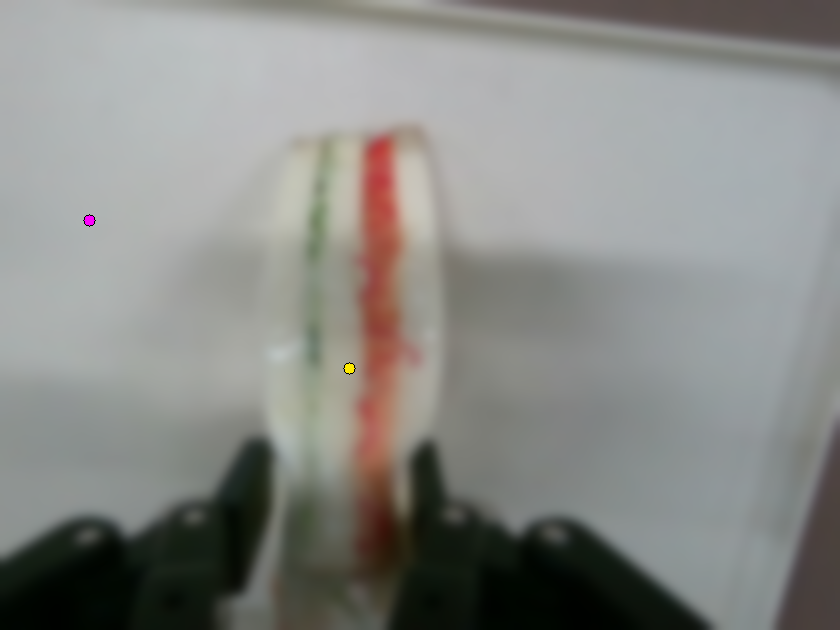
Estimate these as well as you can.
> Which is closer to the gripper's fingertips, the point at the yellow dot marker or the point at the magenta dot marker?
The point at the yellow dot marker
